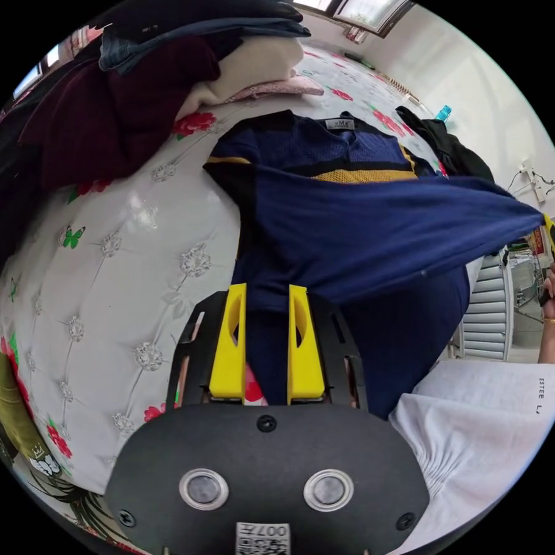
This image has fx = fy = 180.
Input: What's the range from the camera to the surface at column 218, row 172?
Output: 9.7 inches
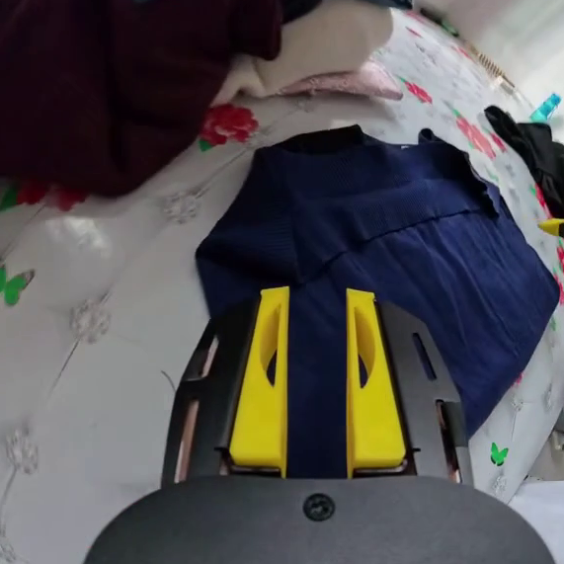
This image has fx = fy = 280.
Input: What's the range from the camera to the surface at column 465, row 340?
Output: 12.3 inches
